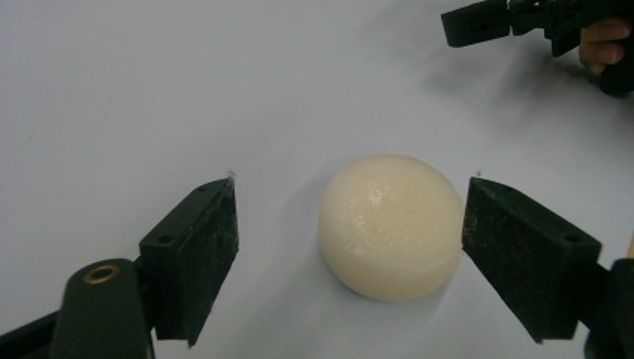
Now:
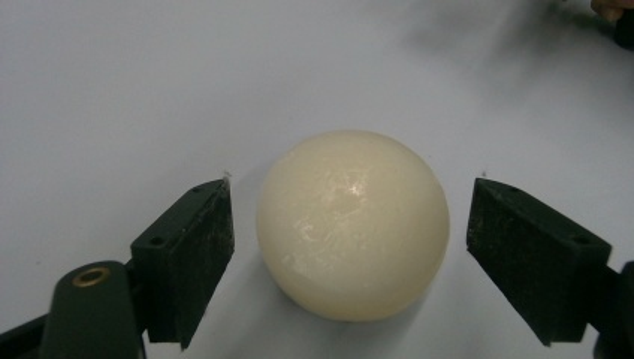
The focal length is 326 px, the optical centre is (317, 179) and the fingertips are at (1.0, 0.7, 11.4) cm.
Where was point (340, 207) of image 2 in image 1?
[386, 209]
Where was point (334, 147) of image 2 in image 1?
[378, 165]
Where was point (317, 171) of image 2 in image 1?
[368, 183]
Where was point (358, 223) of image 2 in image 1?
[400, 222]
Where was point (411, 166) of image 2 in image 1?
[437, 180]
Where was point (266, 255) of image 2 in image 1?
[330, 243]
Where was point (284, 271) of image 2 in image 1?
[345, 255]
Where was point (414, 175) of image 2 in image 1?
[440, 187]
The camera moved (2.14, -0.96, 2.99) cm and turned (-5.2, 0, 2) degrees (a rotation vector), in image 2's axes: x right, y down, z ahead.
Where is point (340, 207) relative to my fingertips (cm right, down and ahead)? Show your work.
Match in image 1: (386, 209)
Lens distortion: small
With the camera's turn undone = (386, 209) rotated by (5.2, 0, -2) degrees = (386, 177)
Parallax in x = 386 - 340 = 46 px
Pixels from centre = 386 - 317 = 69 px
Depth = (focal length * move right - pixels from centre * move ahead) / parallax = (326 * 2.14 - 69 * 2.99) / 46 = (697.64 - 206.31) / 46 = 491.33 / 46 = 10.7 cm
Right of the camera = (x - centre x) * depth / focal length = (340 - 317) * 10.7 / 326 = 0.8 cm
Down from the camera = (y - centre y) * depth / focal length = (207 - 179) * 10.7 / 326 = 0.9 cm
From the fingertips = (right, down, depth) - fingertips = (0.8, 0.9, 10.7) - (1.0, 0.7, 11.4) = (-0.2, 0.2, -0.7) cm
If I closed now, would that point be between the fingertips? yes
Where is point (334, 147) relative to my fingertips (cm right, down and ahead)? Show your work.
Match in image 1: (378, 165)
Lens distortion: small
With the camera's turn undone = (378, 165) rotated by (5.2, 0, -2) degrees = (377, 133)
Parallax in x = 377 - 334 = 43 px
Pixels from centre = 377 - 317 = 60 px
Depth = (focal length * move right - pixels from centre * move ahead) / parallax = (326 * 2.14 - 60 * 2.99) / 43 = (697.64 - 179.4) / 43 = 518.24 / 43 = 12.1 cm
Right of the camera = (x - centre x) * depth / focal length = (334 - 317) * 12.1 / 326 = 0.6 cm
Down from the camera = (y - centre y) * depth / focal length = (147 - 179) * 12.1 / 326 = -1.2 cm
From the fingertips = (right, down, depth) - fingertips = (0.6, -1.2, 12.1) - (1.0, 0.7, 11.4) = (-0.4, -1.9, 0.7) cm
If I closed now, would that point be between the fingertips? maybe
